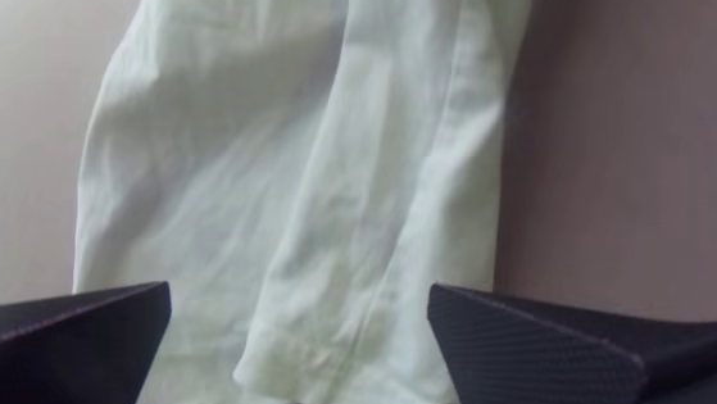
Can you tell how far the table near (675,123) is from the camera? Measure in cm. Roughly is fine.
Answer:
16
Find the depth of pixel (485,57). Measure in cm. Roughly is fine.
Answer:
14
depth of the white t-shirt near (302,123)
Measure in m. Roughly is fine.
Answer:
0.17
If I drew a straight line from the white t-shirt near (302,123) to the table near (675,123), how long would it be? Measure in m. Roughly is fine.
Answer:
0.17
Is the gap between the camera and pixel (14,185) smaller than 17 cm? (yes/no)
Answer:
no
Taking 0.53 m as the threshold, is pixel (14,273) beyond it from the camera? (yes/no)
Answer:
no
